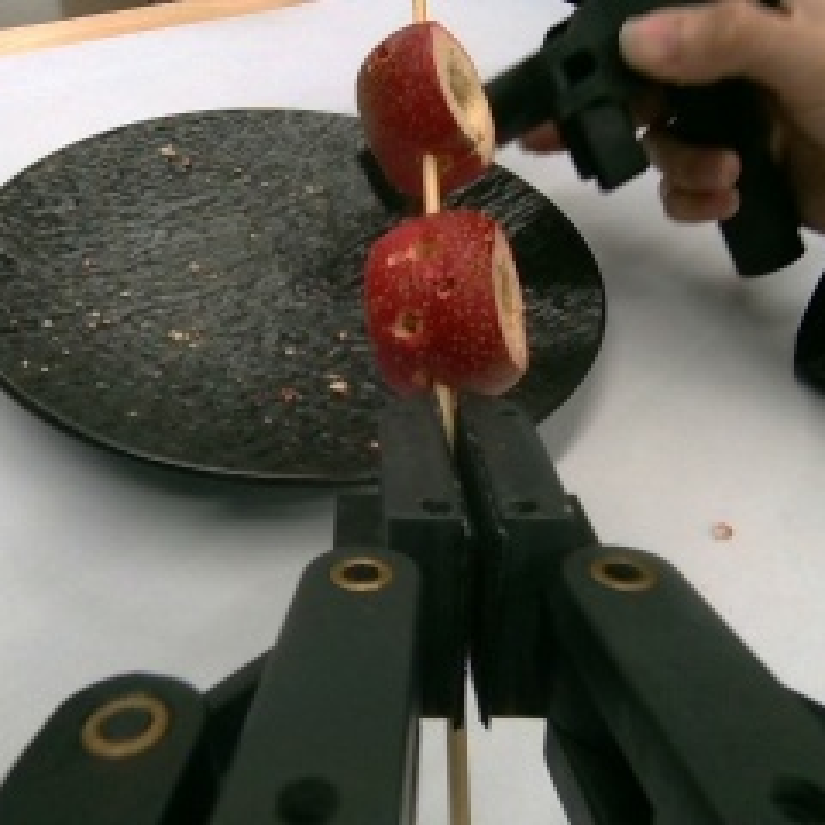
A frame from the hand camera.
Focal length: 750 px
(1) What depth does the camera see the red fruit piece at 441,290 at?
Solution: 121 millimeters
